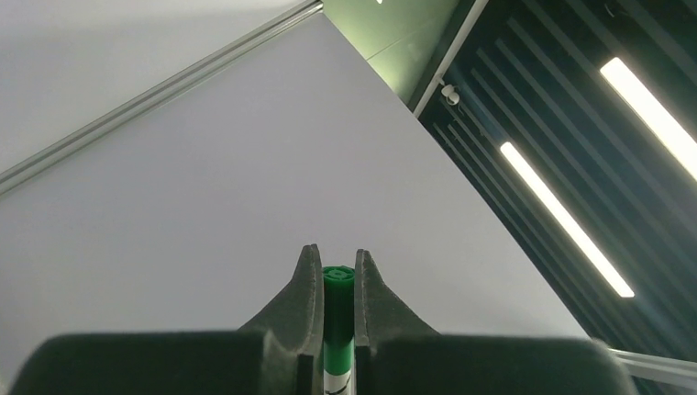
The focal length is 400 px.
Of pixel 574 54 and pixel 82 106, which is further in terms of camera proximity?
pixel 574 54

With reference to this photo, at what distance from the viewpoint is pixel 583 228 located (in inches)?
99.33

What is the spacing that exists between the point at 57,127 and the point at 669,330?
3.132 m

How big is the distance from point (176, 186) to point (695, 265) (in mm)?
2552

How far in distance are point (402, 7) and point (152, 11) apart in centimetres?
171.9

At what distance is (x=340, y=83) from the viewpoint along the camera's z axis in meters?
0.940

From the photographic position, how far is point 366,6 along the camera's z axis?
78.57 inches

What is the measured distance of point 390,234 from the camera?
852mm

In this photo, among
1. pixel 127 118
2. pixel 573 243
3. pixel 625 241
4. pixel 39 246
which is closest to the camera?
pixel 39 246

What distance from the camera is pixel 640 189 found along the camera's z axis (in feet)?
6.908

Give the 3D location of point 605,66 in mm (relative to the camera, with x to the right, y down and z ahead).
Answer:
(1222, -620, 1868)

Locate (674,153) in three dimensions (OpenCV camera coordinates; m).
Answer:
(1.483, -0.198, 1.775)

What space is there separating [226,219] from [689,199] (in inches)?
88.36

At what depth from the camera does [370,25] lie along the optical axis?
6.951ft

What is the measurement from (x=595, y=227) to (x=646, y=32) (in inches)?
46.21

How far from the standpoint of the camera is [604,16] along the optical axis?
1.874 metres

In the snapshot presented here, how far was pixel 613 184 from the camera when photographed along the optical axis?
221.7cm

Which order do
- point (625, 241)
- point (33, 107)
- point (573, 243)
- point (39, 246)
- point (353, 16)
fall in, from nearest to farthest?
point (33, 107), point (39, 246), point (353, 16), point (625, 241), point (573, 243)

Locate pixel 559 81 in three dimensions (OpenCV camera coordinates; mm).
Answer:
(1176, -645, 2192)

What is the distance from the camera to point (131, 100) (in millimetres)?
853

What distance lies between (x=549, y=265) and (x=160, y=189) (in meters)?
2.889

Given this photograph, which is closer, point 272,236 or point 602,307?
point 272,236
